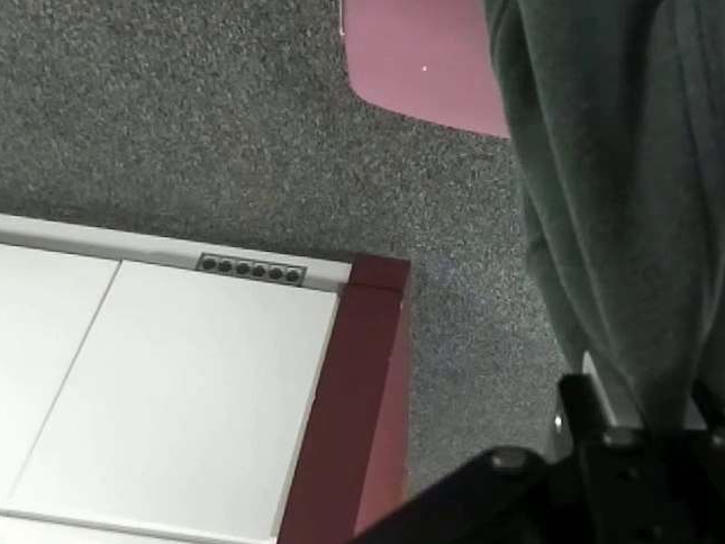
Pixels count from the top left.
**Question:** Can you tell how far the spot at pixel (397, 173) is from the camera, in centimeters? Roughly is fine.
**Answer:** 199cm.

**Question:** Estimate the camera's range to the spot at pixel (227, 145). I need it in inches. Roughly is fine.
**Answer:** 80in.

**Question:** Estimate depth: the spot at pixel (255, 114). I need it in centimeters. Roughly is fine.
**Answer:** 194cm.

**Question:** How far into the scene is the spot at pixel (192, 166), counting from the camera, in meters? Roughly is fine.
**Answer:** 2.14m.

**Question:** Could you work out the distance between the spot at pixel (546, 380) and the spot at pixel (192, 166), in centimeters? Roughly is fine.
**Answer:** 131cm.

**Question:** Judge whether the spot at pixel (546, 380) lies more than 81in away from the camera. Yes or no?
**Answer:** Yes.

